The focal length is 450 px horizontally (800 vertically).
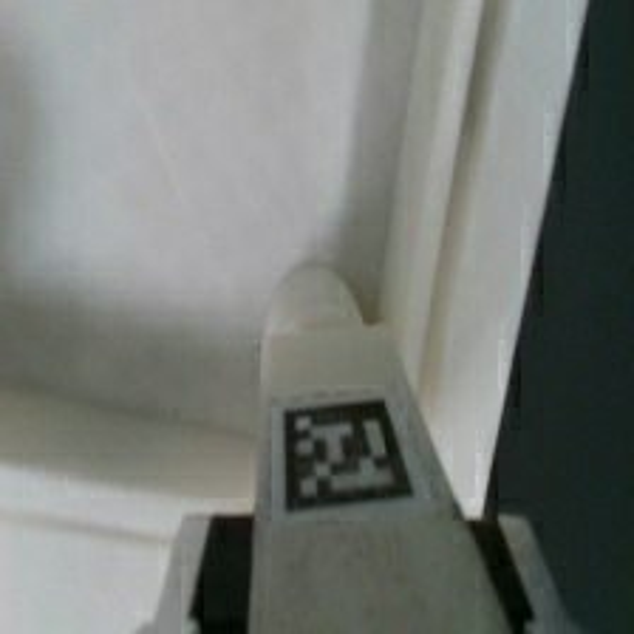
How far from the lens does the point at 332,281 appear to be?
0.13 m

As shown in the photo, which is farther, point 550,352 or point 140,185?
point 550,352

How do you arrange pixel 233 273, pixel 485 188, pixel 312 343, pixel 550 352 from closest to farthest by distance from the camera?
pixel 312 343 → pixel 485 188 → pixel 233 273 → pixel 550 352

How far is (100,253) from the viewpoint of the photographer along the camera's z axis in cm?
13.1

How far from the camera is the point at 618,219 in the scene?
153mm

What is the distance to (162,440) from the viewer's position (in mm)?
133

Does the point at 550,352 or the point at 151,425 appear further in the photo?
the point at 550,352

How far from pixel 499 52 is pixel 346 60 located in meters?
0.04

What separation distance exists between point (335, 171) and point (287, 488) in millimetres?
78

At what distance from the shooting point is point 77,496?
4.55 inches

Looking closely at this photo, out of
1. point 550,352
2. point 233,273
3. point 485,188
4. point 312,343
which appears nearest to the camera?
point 312,343

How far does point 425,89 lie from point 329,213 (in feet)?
0.11

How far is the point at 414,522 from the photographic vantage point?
0.213ft

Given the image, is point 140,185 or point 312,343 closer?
point 312,343

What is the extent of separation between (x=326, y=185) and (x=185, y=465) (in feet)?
0.20

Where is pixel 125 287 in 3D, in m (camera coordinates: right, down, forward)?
(-0.058, -0.004, 0.133)

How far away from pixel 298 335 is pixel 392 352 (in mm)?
20

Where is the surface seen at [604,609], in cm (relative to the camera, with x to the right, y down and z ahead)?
(11.3, 6.7, 17.9)

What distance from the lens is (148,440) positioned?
5.16 inches

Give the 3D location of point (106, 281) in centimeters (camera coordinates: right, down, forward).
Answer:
(-6.4, -0.5, 13.2)

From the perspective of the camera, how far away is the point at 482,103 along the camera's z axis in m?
0.11

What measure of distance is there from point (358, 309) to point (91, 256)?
78 mm

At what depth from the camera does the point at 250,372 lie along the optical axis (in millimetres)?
142
